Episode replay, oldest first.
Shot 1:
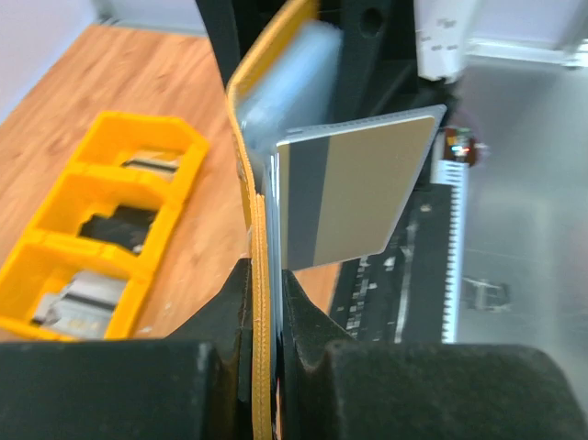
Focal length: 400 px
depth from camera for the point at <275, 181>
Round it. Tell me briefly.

Estimated at 11 centimetres.

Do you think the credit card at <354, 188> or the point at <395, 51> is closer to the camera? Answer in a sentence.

The credit card at <354, 188> is in front.

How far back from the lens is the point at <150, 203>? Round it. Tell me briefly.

59 centimetres.

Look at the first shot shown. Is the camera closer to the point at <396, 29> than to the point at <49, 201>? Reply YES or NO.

YES

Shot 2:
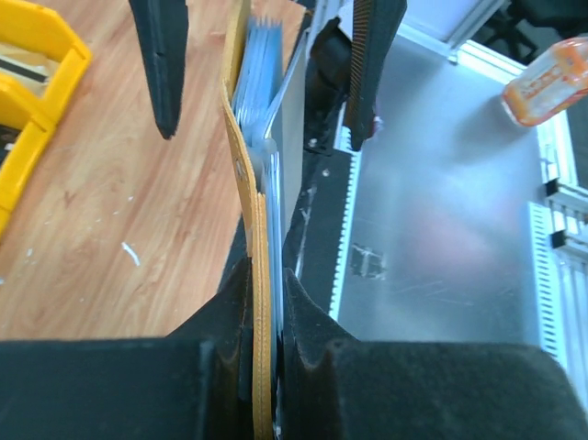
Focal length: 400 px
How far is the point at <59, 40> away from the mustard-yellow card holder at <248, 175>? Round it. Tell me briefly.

About 52 centimetres.

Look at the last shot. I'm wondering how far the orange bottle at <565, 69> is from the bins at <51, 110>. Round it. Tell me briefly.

Estimated: 80 centimetres.

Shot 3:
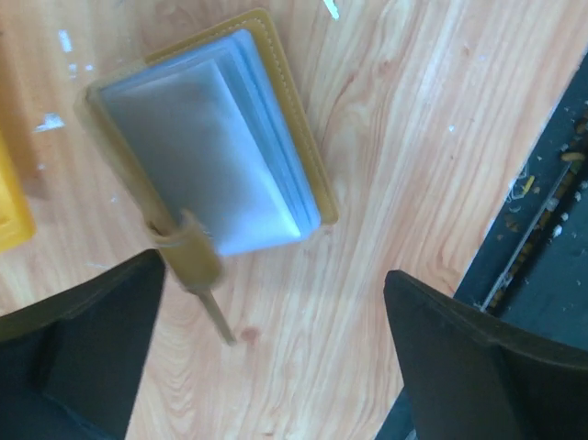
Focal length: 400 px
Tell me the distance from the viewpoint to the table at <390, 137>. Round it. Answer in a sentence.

Its depth is about 18 centimetres.

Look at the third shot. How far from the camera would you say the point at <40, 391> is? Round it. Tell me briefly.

7 centimetres from the camera.

